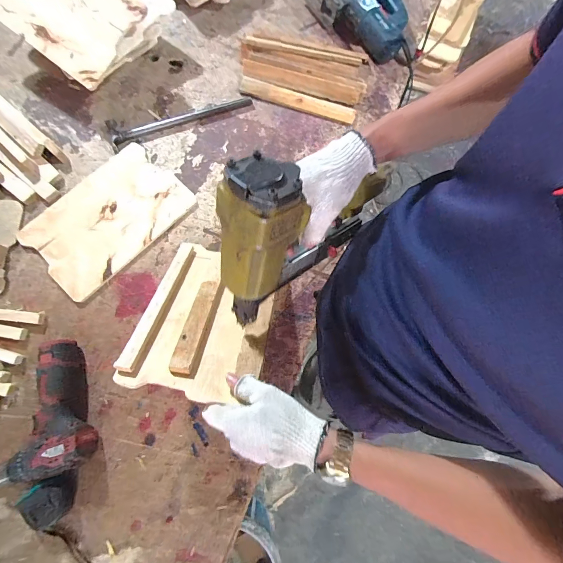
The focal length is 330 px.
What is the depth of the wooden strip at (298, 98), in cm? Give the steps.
Endpoints: (240, 83), (355, 119)
True size ≈ 25.7 cm
Apparent size = √((355 - 240)² + (119 - 83)²) = 121 px
Depth = focal length × true size / apparent size = 330 × 25.7 / 121 = 70.1 cm
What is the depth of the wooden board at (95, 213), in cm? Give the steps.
Endpoints: (50, 276), (172, 172)
True size ≈ 30.4 cm
Apparent size = √((172 - 50)² + (276 - 172)²) = 160 px
Depth = focal length × true size / apparent size = 330 × 30.4 / 160 = 62.7 cm
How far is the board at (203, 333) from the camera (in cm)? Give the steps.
Endpoints: (205, 248), (126, 388)
True size ≈ 24.5 cm
Apparent size = √((205 - 126)² + (388 - 248)²) = 161 px
Depth = focal length × true size / apparent size = 330 × 24.5 / 161 = 50.2 cm
